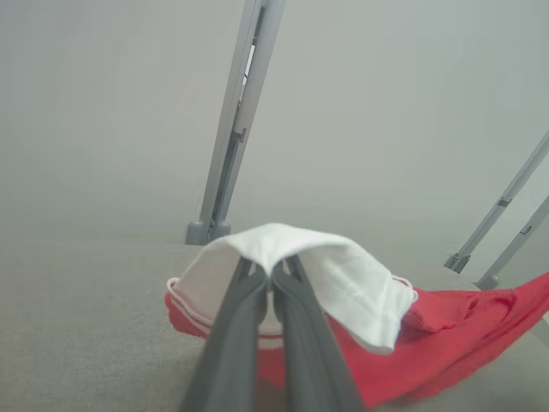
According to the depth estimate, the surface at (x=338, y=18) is 23 inches from the camera.
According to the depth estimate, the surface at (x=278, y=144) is 27 inches from the camera.
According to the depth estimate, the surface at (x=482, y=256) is 40 inches from the camera.
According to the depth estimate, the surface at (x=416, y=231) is 38 inches from the camera.
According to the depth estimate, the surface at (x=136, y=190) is 24 inches from the camera.
